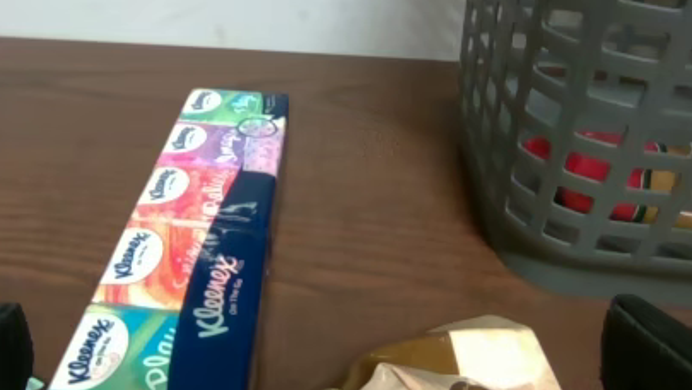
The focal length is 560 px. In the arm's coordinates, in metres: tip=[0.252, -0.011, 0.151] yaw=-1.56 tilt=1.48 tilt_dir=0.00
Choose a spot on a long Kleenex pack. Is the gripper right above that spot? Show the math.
Long Kleenex pack: pixel (149, 384)
Where the gripper would land: below the image
Gap right in the image ~ -0.046 m
Gap up in the image ~ 0.067 m
Image right, in the arm's axes = (cos(yaw), sin(yaw)) = (cos(-1.56), sin(-1.56)) = (0.011, -1.000)
Image up, in the arm's axes = (-sin(yaw), cos(yaw)) = (1.000, 0.011)
Move = gap right * image right + gap up * image up = -0.046 * (0.011, -1.000) + 0.067 * (1.000, 0.011) = (0.066, 0.047) m
Goal = tip + move = (0.252, -0.011) + (0.066, 0.047) = (0.318, 0.036) m
Distance to move = sqrt(0.066**2 + 0.047**2) = 0.081 m
Lined up (within 0.02 m)? 0.081 >= 0.02, so no
